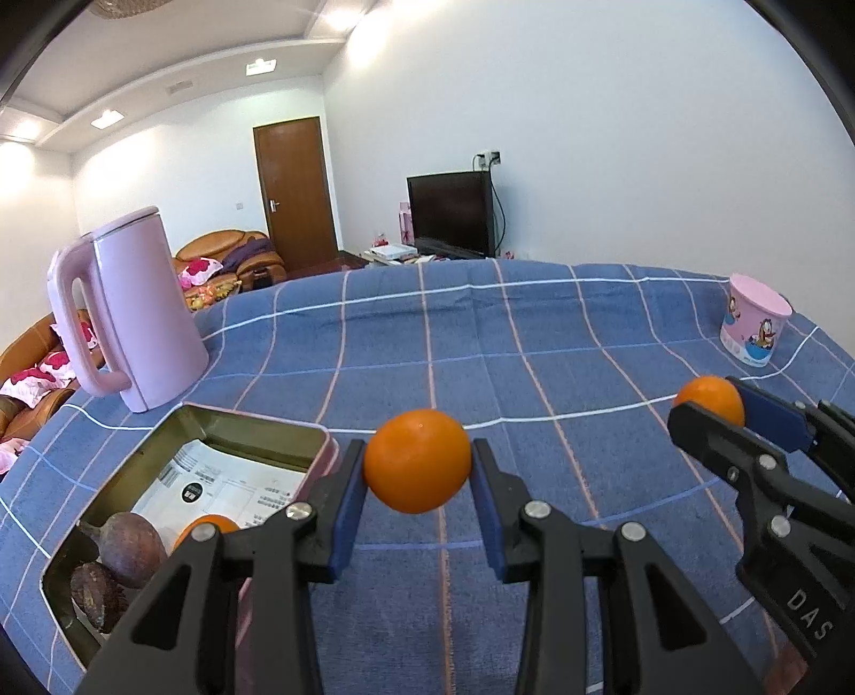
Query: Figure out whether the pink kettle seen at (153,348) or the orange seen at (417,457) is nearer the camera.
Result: The orange.
